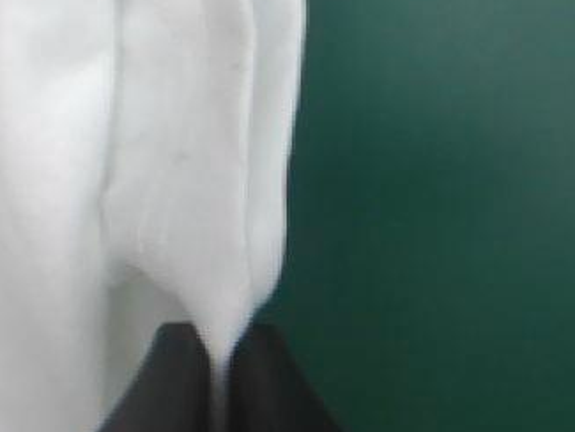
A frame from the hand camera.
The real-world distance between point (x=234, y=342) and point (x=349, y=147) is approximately 7.3 centimetres.
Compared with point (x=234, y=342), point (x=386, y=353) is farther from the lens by 7.7 centimetres.
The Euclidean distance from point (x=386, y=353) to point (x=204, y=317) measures 7.6 centimetres.
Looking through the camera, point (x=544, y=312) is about 18.6 centimetres away.
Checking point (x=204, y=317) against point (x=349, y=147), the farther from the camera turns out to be point (x=349, y=147).
